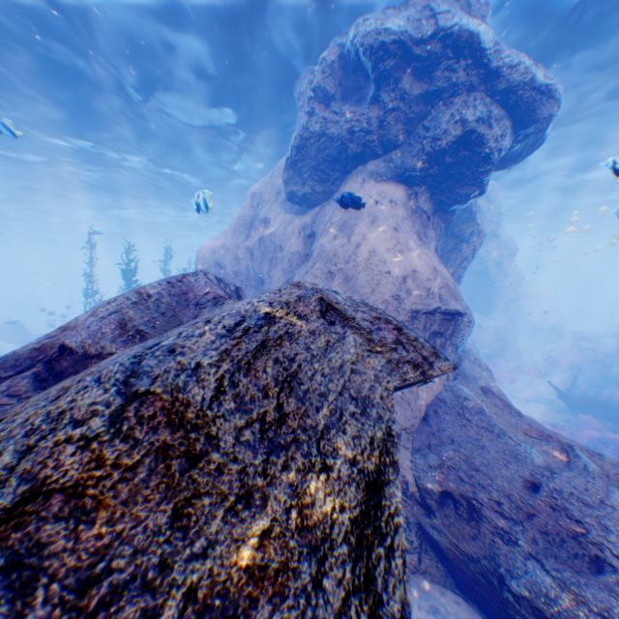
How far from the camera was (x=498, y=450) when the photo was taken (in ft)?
15.6

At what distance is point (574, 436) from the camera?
40.8ft

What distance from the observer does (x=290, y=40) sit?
9.08 metres

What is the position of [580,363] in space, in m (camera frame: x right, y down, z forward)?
(17.50, 3.46, 19.97)

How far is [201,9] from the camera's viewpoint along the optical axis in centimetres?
806

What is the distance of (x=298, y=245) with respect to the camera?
9.66 metres

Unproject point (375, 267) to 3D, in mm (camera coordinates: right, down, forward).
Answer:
(1452, -922, 6785)

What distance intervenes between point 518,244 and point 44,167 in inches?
2284

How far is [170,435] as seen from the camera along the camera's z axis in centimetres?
118

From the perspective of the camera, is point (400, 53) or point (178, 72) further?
point (178, 72)

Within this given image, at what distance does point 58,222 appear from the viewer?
32.2 meters

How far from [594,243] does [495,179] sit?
43.2 m

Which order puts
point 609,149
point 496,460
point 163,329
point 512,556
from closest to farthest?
point 163,329
point 512,556
point 496,460
point 609,149

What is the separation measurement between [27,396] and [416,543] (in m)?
5.58

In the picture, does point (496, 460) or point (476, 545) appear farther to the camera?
point (496, 460)

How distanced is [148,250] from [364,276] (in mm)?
56296

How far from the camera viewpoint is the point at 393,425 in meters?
1.57

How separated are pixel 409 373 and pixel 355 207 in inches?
218

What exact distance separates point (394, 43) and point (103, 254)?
66477 mm

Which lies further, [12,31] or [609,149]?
[609,149]

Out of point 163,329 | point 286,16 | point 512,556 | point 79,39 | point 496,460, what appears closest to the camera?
point 163,329

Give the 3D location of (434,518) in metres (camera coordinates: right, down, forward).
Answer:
(1.90, 3.17, 4.69)

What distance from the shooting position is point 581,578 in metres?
3.53
